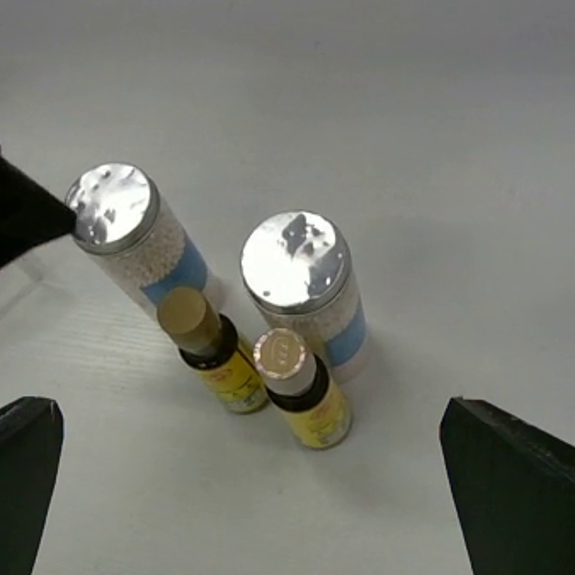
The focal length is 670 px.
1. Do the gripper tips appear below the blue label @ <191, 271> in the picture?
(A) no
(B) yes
(B)
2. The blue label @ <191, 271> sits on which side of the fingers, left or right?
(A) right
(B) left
(B)
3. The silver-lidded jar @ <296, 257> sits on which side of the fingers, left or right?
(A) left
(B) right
(B)
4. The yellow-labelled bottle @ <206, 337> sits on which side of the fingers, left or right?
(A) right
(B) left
(B)
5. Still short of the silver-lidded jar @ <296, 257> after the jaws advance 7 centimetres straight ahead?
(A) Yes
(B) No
(A)
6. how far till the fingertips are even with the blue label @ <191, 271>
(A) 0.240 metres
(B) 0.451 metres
(A)
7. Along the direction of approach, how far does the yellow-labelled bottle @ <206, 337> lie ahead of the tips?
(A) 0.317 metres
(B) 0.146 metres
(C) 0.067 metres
(B)
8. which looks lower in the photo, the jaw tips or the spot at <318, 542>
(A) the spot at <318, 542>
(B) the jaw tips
(A)
